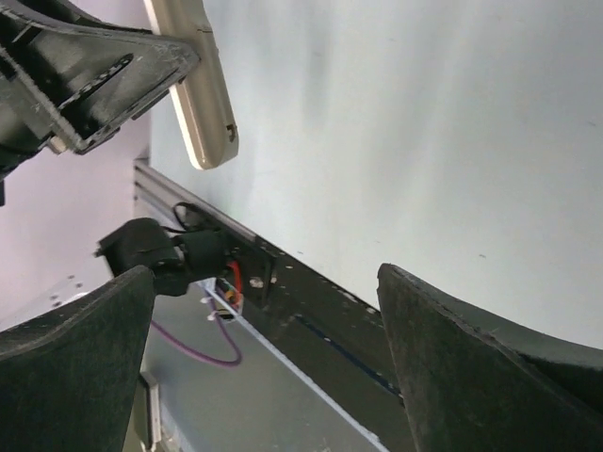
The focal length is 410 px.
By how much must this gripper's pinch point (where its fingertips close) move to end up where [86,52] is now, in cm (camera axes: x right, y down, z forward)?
(-9.8, -10.8, 5.1)

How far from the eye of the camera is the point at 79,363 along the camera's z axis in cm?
8.5

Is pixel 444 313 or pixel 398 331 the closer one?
pixel 444 313

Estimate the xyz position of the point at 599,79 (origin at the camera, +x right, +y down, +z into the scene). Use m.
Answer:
(0.162, -0.080, 0.234)

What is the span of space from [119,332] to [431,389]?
0.084m

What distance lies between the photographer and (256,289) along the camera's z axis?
1.597 ft

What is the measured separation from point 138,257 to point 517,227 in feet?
1.147

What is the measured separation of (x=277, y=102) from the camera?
42.3cm

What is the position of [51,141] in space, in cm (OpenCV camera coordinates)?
(-13.7, -4.6, 20.9)

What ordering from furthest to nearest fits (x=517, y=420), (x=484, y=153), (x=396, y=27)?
(x=396, y=27), (x=484, y=153), (x=517, y=420)

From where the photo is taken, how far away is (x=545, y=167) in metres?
0.258

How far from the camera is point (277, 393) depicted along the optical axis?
495 mm

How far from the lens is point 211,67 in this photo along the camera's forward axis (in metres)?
0.225

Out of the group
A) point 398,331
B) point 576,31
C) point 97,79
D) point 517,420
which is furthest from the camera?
point 576,31

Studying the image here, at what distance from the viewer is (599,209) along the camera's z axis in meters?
0.242

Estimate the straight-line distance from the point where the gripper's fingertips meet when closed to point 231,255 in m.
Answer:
0.367

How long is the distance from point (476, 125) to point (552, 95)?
0.150ft

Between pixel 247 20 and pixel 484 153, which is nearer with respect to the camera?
pixel 484 153

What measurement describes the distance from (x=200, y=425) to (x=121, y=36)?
65.9 cm

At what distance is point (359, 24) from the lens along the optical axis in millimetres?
337

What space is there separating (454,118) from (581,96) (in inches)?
2.87

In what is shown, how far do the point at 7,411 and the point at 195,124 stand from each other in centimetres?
18.8

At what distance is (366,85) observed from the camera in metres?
0.342

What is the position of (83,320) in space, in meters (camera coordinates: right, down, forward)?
(-0.050, 0.022, 0.088)

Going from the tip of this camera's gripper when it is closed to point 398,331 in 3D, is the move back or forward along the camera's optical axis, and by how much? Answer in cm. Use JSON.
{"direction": "back", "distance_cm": 1.9}

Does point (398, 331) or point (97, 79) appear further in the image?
point (97, 79)

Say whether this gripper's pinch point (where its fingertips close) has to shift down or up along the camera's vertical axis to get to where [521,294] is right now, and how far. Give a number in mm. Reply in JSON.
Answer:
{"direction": "down", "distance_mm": 27}
